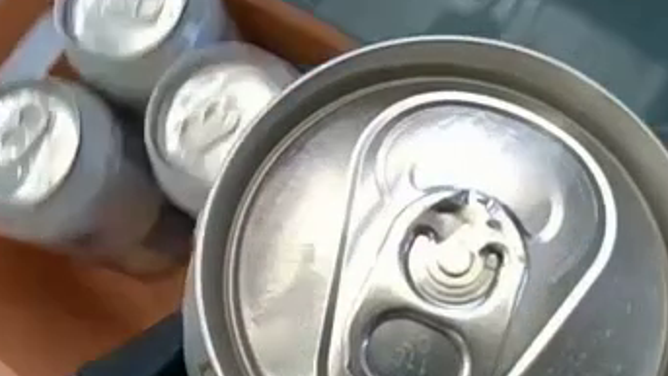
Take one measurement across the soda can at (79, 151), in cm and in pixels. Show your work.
Real span: about 6.2 cm
Opposite edges: (51, 248), (95, 96)
Apparent span = sqrt((95 - 51)^2 + (248 - 96)^2) = 158 px
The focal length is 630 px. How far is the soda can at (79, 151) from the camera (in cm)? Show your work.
Depth = focal length * real span / apparent span = 630 * 6.2 / 158 = 24.7 cm
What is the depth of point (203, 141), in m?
0.227
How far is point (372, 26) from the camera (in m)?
0.365
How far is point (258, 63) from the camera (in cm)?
23.5
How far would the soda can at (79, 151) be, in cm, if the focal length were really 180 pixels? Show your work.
Depth = focal length * real span / apparent span = 180 * 6.2 / 158 = 7.1 cm
